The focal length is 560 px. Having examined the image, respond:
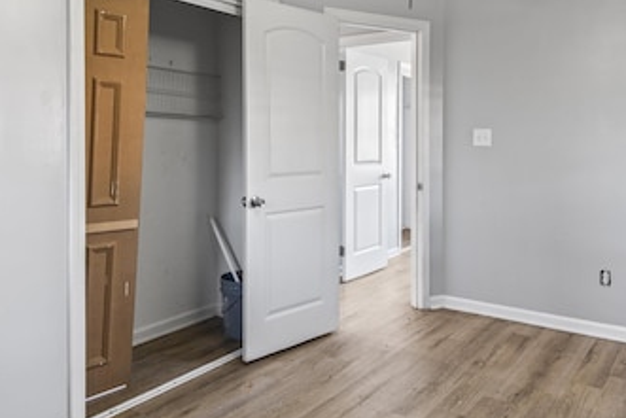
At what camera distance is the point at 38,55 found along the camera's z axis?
2149 mm

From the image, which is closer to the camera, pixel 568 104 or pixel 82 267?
pixel 82 267

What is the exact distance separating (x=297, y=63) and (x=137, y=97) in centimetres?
98

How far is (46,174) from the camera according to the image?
2222mm

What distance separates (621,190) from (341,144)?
2.26 metres

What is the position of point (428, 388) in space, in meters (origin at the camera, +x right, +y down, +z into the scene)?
(0.58, 0.89, 2.92)

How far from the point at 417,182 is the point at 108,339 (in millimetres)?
2336

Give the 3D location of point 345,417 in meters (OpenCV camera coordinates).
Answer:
(0.14, 0.93, 2.62)

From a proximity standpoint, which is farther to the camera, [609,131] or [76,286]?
[609,131]

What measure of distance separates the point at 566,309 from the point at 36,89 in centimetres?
336

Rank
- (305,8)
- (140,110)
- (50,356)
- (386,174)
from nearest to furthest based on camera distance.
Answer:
(50,356) → (140,110) → (305,8) → (386,174)

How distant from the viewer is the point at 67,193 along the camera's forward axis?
2305mm

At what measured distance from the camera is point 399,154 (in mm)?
6128

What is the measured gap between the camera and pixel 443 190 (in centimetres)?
415

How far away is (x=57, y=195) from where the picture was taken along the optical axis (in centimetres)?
227

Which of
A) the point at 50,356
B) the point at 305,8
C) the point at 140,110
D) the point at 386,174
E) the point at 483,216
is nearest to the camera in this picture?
the point at 50,356

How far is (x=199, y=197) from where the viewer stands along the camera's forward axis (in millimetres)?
3902

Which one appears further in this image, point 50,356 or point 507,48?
point 507,48

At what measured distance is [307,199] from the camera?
3.40 metres

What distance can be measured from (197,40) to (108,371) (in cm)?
219

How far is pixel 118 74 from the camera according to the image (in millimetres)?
2651

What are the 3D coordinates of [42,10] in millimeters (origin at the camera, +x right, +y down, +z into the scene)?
(-1065, -784, 2143)

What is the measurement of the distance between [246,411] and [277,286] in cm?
78
